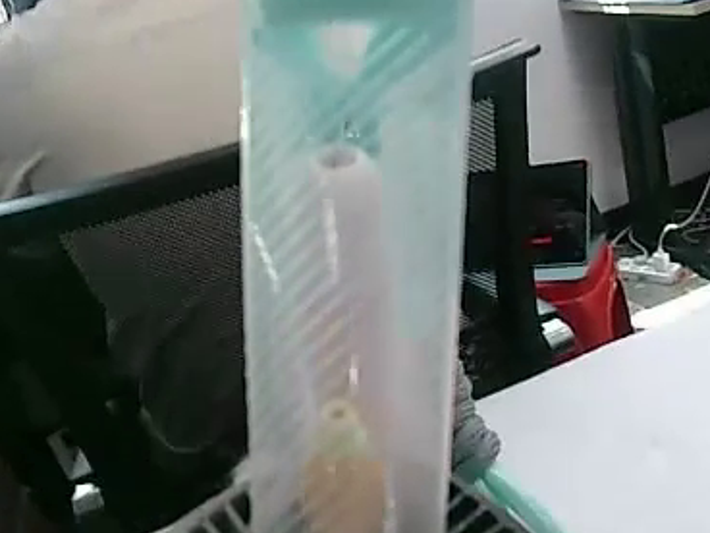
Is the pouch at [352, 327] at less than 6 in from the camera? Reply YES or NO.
YES.
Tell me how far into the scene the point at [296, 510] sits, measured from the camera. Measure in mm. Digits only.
134
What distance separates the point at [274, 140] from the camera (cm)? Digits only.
12.6
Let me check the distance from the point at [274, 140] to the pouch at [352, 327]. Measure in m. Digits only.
0.029
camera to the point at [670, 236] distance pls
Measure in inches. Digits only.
84.1
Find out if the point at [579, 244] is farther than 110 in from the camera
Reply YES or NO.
NO.
